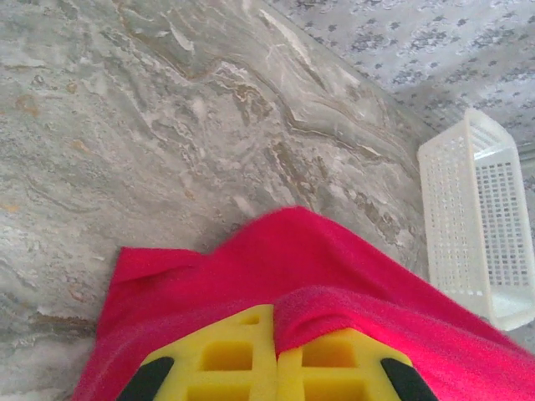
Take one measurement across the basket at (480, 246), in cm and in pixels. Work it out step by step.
Actual size: about 31.6 cm
Edge pixels: (466, 110), (487, 318)
Apparent size = sqrt((487 - 466)^2 + (318 - 110)^2) = 209 px
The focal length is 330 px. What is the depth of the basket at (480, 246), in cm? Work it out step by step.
Depth = focal length * actual size / apparent size = 330 * 31.6 / 209 = 49.9 cm
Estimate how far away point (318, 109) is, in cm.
44.4
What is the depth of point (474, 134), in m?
0.604
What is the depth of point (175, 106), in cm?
30.9
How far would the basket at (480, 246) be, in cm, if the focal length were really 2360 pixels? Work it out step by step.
Depth = focal length * actual size / apparent size = 2360 * 31.6 / 209 = 356.8 cm
